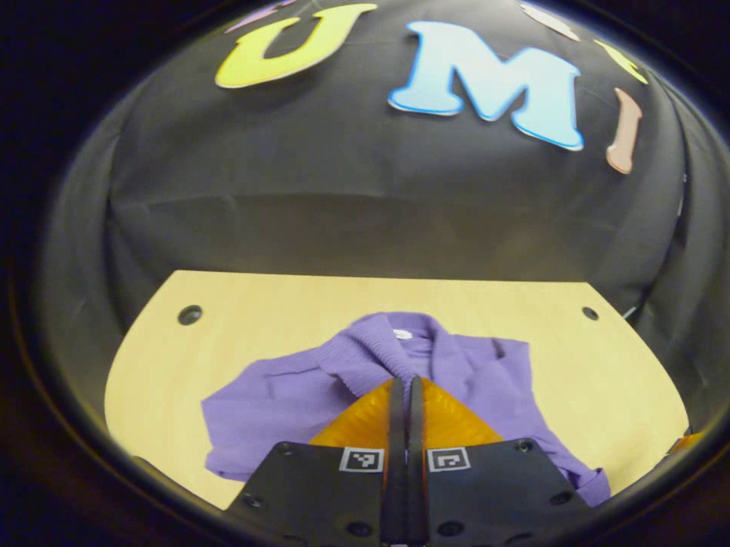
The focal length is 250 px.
Input: The purple collared garment at (x=284, y=398) is how far from the light wooden table at (x=238, y=305)?
A) 35 centimetres
B) 53 centimetres
C) 23 centimetres
Output: C) 23 centimetres
Input: Using depth, how far is the point at (x=239, y=334) from the point at (x=544, y=165)?
A) 30 centimetres
B) 66 centimetres
C) 14 centimetres
D) 143 centimetres
Output: B) 66 centimetres
Input: Depth-wise, which is further back, the purple collared garment at (x=284, y=398) or the point at (x=547, y=333)?
A) the purple collared garment at (x=284, y=398)
B) the point at (x=547, y=333)
Output: B) the point at (x=547, y=333)
Input: Which one's further back, the light wooden table at (x=238, y=305) or the point at (x=382, y=405)?
A) the point at (x=382, y=405)
B) the light wooden table at (x=238, y=305)
Output: B) the light wooden table at (x=238, y=305)
Input: what depth is the point at (x=232, y=343) at
A) 120 centimetres
B) 62 centimetres
C) 17 centimetres
D) 32 centimetres
Output: D) 32 centimetres
